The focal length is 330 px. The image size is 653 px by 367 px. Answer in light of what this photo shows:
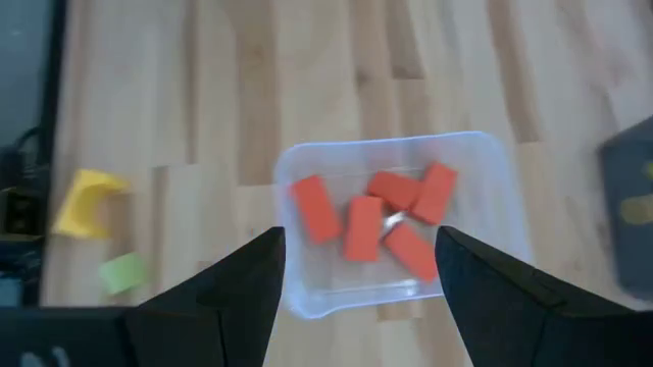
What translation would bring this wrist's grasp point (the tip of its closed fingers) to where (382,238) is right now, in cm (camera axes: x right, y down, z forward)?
(4.2, 3.5, 23.2)

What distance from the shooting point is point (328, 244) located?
1.111 ft

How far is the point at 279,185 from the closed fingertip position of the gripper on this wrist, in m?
0.172

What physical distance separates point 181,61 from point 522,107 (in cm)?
39.9

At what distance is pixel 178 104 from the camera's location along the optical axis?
361 millimetres

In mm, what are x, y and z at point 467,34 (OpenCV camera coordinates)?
(168, -188, 404)

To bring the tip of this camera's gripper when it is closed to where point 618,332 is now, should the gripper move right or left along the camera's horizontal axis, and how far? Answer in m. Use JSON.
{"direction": "right", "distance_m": 0.029}

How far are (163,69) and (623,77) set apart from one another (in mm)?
551

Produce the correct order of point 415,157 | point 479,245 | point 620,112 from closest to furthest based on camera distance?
point 479,245, point 415,157, point 620,112

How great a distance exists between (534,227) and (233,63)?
38.1 centimetres

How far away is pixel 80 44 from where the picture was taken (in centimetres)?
36.8

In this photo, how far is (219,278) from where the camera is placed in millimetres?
70

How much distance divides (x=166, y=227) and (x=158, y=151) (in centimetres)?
8.2

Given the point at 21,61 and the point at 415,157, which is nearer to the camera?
the point at 415,157

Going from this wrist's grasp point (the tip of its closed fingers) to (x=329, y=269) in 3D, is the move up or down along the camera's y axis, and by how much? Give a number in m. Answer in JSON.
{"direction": "down", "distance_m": 0.065}

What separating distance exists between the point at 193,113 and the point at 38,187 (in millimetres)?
168

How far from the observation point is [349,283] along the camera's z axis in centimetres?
33.2

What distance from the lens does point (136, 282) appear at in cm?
31.4

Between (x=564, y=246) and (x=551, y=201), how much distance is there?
0.050m

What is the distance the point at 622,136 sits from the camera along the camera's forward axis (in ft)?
1.152

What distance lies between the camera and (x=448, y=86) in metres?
0.387

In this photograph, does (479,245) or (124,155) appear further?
(124,155)

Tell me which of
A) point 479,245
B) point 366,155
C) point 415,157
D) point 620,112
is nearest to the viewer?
point 479,245

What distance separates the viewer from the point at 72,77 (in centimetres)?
35.9

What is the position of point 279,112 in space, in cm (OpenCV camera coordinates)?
(-5.7, -8.2, 36.6)

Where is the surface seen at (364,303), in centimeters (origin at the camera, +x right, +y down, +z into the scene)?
(3.1, 10.5, 29.8)

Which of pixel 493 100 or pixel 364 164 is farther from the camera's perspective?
pixel 493 100
